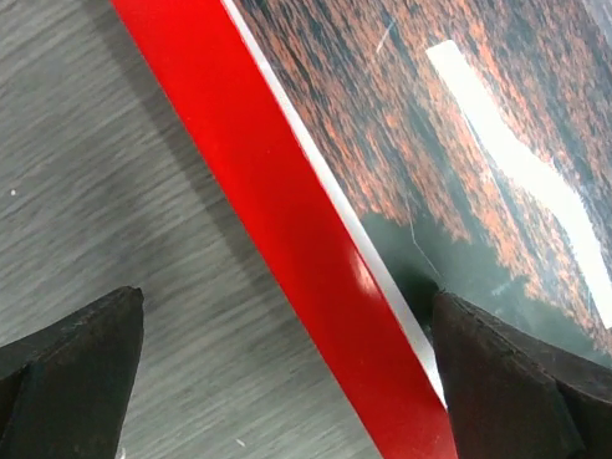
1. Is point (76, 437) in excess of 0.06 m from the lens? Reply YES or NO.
YES.
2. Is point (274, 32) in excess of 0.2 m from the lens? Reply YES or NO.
NO.
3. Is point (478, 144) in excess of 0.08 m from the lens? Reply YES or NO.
YES.
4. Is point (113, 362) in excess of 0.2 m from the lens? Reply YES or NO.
NO.
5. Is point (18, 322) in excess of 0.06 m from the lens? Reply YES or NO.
YES.
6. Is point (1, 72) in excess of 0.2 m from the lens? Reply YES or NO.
NO.
